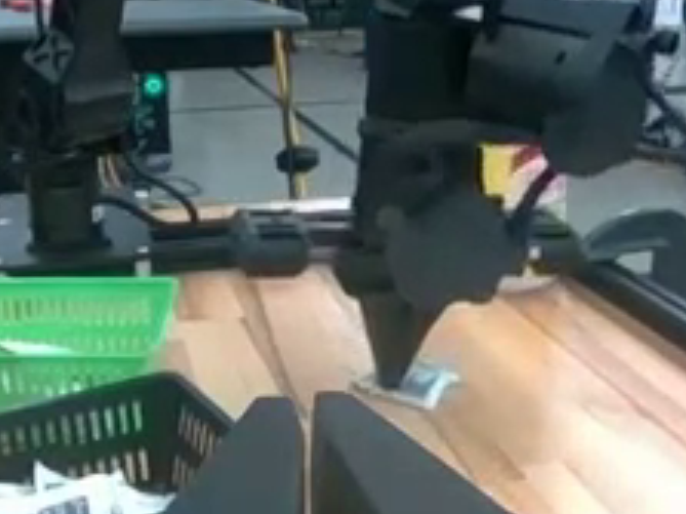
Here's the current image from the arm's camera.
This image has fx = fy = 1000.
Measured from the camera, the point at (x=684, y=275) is 77 centimeters away.
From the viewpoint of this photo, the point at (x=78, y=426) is 44 centimeters away.
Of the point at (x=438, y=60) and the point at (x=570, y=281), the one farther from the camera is the point at (x=570, y=281).
